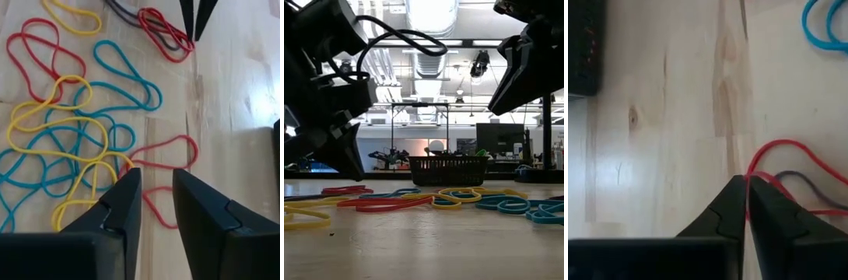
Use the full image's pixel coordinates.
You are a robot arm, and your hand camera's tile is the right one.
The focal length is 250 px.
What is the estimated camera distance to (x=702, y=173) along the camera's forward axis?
139 millimetres

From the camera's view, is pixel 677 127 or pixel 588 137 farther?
pixel 588 137

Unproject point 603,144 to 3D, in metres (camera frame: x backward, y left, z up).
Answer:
(-0.182, 0.073, -0.003)

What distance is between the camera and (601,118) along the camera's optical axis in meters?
0.186

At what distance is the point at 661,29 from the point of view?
16.6 centimetres

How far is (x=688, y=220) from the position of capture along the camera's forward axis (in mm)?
141

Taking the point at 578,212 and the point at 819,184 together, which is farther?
the point at 578,212

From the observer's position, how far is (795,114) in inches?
4.63

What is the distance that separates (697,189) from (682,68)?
7.2cm

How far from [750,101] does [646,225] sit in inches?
3.79

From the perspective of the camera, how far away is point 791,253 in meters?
0.056

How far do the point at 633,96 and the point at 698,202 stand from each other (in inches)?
3.33

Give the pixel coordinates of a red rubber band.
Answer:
[786,142]

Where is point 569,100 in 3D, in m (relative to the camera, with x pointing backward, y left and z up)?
(-0.195, 0.104, 0.030)

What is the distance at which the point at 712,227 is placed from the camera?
0.203 feet

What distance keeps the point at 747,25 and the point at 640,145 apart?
0.097 m

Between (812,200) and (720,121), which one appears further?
(720,121)

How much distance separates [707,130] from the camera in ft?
0.461
